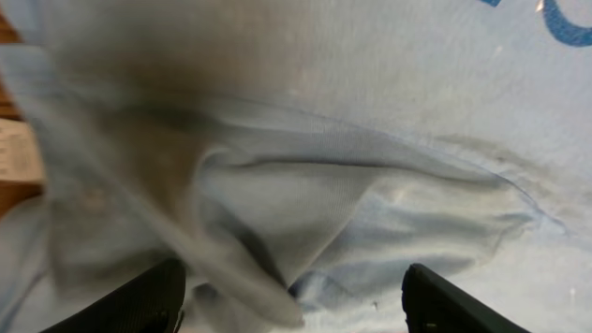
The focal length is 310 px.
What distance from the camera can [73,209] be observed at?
120 mm

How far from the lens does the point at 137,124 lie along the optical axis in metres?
0.12

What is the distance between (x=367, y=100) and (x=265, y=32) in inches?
2.07

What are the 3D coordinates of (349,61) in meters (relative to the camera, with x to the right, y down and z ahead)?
(0.023, -0.045, 0.130)

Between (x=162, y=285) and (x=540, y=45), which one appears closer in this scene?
(x=162, y=285)

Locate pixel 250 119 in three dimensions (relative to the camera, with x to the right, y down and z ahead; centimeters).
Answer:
(-2.0, -2.0, 13.2)

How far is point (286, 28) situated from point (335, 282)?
12.0cm

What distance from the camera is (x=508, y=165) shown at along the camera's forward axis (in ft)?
0.52

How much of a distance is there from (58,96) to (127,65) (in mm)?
29

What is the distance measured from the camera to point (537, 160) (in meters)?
0.16

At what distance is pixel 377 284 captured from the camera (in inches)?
6.09

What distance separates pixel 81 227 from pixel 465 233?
177 millimetres

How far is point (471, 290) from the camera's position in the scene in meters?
0.18

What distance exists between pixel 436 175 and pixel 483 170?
0.089ft

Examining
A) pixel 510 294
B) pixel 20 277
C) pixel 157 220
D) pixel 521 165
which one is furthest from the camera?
pixel 510 294

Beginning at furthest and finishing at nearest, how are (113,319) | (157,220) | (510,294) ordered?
(510,294), (157,220), (113,319)

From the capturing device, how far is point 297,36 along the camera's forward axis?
0.406 feet

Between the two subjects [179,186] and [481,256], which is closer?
[179,186]

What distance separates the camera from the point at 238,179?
0.13 metres

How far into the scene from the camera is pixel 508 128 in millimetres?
151

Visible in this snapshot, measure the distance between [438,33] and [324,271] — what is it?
12.2 centimetres

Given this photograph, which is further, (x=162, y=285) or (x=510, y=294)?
(x=510, y=294)

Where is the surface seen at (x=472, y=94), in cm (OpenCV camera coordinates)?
(8.3, -3.4, 14.3)
